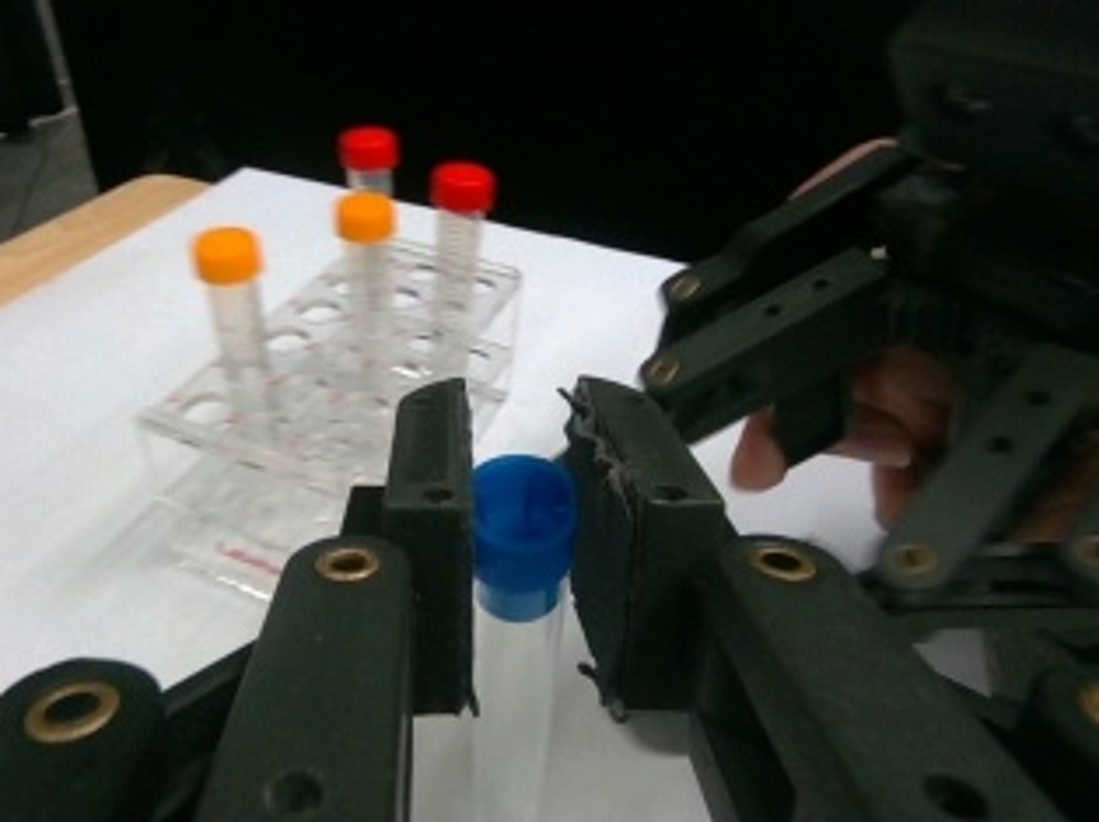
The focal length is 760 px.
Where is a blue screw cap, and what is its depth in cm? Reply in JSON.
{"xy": [519, 533], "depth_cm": 8.7}
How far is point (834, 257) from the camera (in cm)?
15.3
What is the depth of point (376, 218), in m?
0.26
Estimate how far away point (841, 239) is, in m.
0.16
